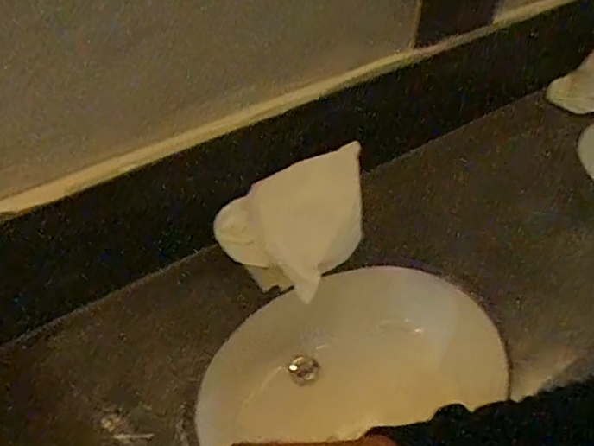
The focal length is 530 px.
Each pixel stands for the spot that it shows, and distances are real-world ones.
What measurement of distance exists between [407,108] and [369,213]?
0.637 feet

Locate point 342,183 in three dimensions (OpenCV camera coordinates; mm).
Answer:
(55, -47, 639)

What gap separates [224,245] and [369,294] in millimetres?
271

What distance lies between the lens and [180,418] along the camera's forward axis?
0.65 meters

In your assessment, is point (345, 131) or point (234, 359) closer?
point (345, 131)

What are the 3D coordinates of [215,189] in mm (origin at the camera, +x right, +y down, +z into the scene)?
(-115, -47, 747)

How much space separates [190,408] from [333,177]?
1.117ft

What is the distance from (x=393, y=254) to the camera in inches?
32.46

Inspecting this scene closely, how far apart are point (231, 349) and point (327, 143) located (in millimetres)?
379

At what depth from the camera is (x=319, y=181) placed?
65.6 centimetres

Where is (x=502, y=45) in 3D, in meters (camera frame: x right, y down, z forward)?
(0.165, -0.142, 0.424)

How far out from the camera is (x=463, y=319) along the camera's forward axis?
2.910 feet

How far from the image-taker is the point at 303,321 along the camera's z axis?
0.89 meters

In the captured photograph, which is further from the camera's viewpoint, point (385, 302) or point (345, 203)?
point (385, 302)

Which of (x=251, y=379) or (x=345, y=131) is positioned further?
(x=251, y=379)

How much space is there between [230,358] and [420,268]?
1.113ft

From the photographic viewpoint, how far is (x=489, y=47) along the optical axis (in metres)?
0.44

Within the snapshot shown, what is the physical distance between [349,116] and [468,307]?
0.39 m

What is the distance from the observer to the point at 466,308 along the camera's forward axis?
871mm

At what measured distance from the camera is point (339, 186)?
0.64 m

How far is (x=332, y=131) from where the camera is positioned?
69.9cm
